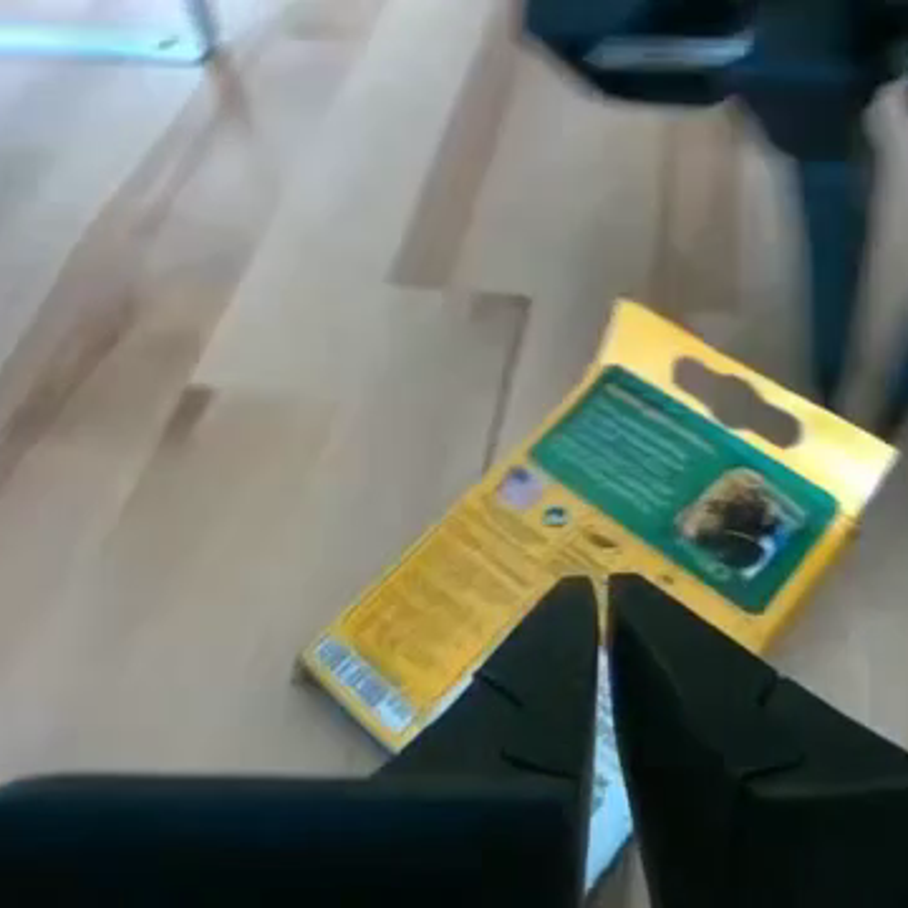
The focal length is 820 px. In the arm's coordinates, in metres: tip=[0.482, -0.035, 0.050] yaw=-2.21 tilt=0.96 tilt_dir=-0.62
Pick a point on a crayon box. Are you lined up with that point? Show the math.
Crayon box: at (604, 515)
Going straight down, the gripper lands at: (594, 739)
Error right in the image ≈ 0.004 m
Error up in the image ≈ 0.044 m
Image right, in the arm's axes = (cos(yaw), sin(yaw)) = (cos(-2.21), sin(-2.21)) = (-0.597, -0.803)
Image up, in the arm's axes = (-sin(yaw), cos(yaw)) = (0.803, -0.597)
Move = error right × image right + error up × image up = 0.004 × (-0.597, -0.803) + 0.044 × (0.803, -0.597) = (0.033, -0.029) m
Goal = tip + move = (0.482, -0.035) + (0.033, -0.029) = (0.515, -0.064) m
Distance to move = √(0.033² + (-0.029)²) = 0.044 m
Lined up (within 0.02 m)? 0.044 ≥ 0.02, so no
